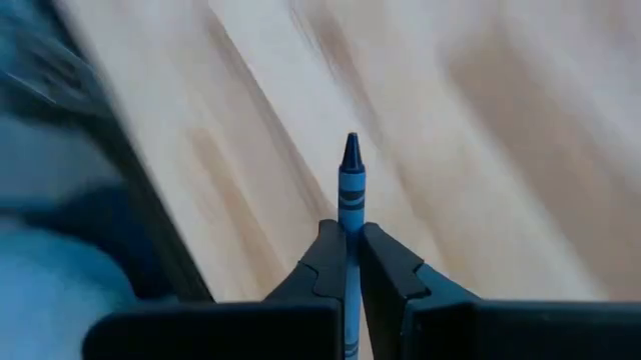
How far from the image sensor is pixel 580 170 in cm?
15.2

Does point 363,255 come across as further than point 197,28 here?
No

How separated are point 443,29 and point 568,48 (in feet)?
0.193

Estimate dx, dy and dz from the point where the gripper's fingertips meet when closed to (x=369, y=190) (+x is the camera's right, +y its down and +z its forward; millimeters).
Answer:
(12, -13, 67)

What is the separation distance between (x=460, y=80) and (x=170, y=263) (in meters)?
0.200

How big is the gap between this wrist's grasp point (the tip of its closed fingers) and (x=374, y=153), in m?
0.076

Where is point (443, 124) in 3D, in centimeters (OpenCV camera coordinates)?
(6.0, -2.9, 16.7)

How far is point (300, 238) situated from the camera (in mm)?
185

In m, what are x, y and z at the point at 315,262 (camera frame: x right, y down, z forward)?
(-0.003, 0.019, 0.074)

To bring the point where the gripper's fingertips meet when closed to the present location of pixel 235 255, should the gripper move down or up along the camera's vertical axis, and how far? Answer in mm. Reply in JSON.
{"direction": "down", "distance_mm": 27}

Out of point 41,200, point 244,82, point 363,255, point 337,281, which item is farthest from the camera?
point 41,200

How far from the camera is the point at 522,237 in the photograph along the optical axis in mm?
158

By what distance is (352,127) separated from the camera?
0.179m

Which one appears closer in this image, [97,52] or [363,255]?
[363,255]

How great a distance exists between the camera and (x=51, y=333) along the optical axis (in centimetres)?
23.2

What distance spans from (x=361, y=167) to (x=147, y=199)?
0.169 metres

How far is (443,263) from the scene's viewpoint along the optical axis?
0.547 ft

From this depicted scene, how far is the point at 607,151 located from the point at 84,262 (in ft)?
1.040

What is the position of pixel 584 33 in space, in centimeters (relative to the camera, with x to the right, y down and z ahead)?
(12.2, -7.0, 15.2)

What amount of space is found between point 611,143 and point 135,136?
267 mm

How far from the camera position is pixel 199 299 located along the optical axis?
7.87 inches

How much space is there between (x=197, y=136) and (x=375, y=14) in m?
0.127

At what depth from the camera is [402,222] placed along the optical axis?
0.172m

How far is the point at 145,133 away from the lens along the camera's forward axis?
21.1cm

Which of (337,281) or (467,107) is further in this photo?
(467,107)

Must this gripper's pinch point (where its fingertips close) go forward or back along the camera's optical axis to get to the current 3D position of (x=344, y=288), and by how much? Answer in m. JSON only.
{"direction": "back", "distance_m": 0.045}

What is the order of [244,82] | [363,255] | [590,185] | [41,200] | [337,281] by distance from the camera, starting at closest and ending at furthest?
[337,281] → [363,255] → [590,185] → [244,82] → [41,200]
